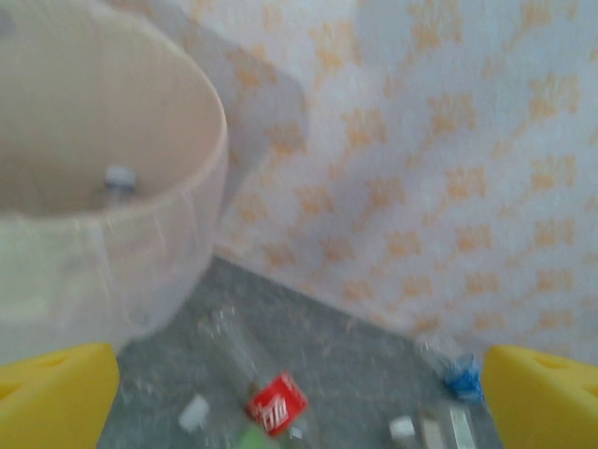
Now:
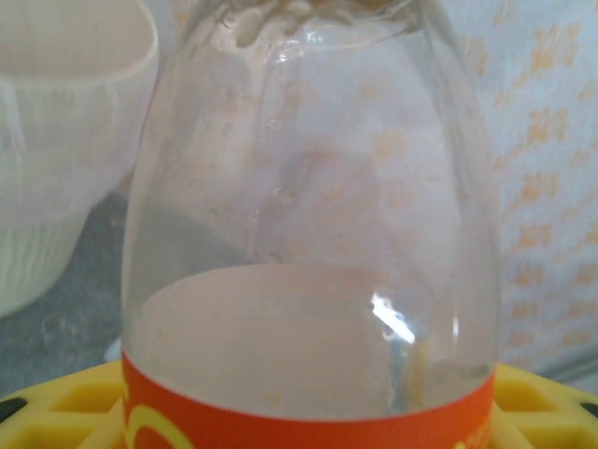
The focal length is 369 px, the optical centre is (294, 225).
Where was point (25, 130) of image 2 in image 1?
[112, 258]
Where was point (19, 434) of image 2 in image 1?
on the gripper
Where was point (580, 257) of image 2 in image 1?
out of view
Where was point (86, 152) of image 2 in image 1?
[166, 261]
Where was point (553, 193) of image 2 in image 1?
out of view
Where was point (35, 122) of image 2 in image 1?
[120, 249]
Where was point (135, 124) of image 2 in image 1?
[209, 220]
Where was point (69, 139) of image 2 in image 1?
[151, 255]
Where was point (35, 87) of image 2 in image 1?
[120, 216]
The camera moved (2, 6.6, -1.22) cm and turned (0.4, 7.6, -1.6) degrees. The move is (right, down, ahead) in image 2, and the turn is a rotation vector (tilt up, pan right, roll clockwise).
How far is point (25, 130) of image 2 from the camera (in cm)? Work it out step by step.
Same point in image 1: (112, 258)
Lens distortion: small
With the camera's turn undone = (112, 258) rotated by (-0.4, -7.6, 1.6) degrees = (45, 257)
Disparity in y = 257 - 130 = 127 px
Pixels from centre = 257 - 225 = 32 px
Depth = (focal length * move down - pixels from centre * move ahead) / disparity = (369 * 6.6 - 32 * (-1.22)) / 127 = (2435.4 - (-39.04)) / 127 = 2474.44 / 127 = 19.5 cm
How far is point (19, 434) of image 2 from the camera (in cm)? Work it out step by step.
Same point in image 1: it moves with the camera, so can't triangulate
Depth by eye: about 5.4 cm
